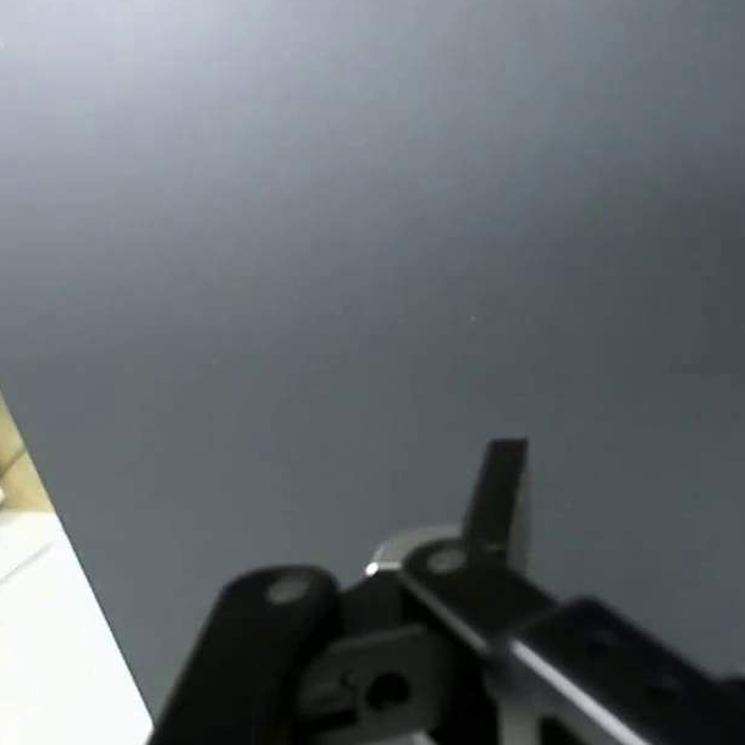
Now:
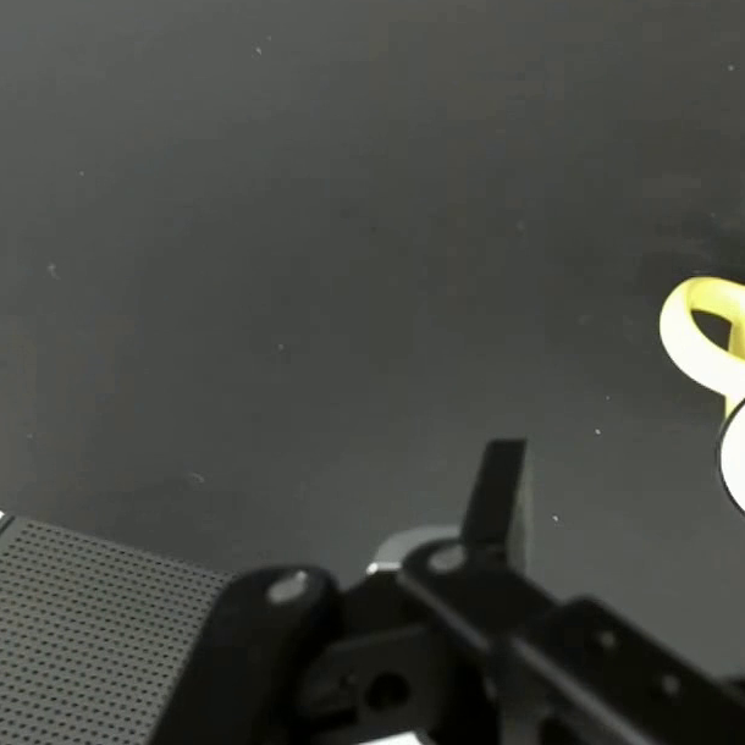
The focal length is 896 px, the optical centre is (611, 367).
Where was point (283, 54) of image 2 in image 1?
[586, 498]
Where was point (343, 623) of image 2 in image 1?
on the gripper
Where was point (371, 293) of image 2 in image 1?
[669, 627]
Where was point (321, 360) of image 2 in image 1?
hidden
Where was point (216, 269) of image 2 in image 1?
hidden
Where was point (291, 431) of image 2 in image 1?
hidden
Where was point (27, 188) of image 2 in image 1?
hidden
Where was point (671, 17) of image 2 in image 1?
out of view
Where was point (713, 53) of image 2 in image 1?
out of view
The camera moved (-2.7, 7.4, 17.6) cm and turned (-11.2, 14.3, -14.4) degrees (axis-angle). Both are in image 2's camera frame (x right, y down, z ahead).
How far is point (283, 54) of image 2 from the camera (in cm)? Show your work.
In image 1: (586, 498)
Lens distortion: small
Corrected for the turn = (586, 498) rotated by (11.2, -14.3, 14.4) degrees = (348, 285)
Disparity in y = 285 - 54 = 231 px
Pixels from centre = 285 - 367 = -82 px
Depth = (focal length * move down - pixels from centre * move ahead) / disparity = (896 * 7.4 - (-82) * 17.6) / 231 = (6630.4 - (-1443.2)) / 231 = 8073.6 / 231 = 35.0 cm
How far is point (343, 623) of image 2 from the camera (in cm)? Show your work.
In image 1: it moves with the camera, so can't triangulate
Depth by eye: about 11.1 cm
